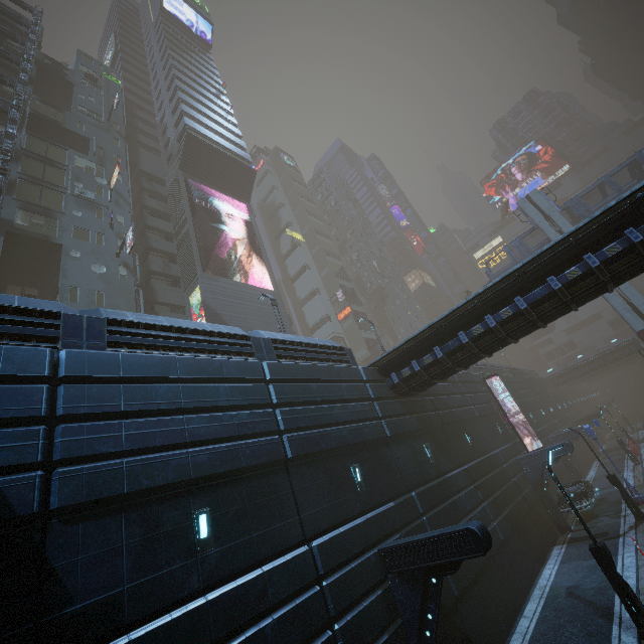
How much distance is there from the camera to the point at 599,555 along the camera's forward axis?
36.0ft

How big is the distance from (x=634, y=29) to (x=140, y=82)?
100m

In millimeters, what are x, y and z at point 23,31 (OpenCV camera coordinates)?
(-31098, -30259, 33562)

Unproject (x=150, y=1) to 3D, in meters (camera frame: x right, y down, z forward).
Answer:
(-30.47, -56.92, 57.19)

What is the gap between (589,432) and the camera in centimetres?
2333

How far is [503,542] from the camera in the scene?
16438mm

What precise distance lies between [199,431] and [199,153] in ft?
122

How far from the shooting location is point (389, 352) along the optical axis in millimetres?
16703

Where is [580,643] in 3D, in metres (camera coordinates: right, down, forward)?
(8.80, 10.97, 10.98)

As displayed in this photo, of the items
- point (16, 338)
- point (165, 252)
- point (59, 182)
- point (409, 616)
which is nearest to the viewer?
point (16, 338)

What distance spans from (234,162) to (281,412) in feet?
124

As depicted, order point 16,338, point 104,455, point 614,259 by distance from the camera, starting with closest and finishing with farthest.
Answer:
point 104,455, point 16,338, point 614,259

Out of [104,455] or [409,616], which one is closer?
[104,455]

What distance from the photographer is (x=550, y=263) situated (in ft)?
41.0

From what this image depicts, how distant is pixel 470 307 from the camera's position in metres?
14.4

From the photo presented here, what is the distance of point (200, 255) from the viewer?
5197 centimetres

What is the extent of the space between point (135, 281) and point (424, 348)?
28.2 meters

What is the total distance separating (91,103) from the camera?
34.4 meters

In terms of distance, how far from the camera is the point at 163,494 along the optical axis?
7680 mm

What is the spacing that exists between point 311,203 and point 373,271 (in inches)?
843

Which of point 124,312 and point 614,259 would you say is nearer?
point 124,312

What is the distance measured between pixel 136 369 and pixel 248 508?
4.85 meters
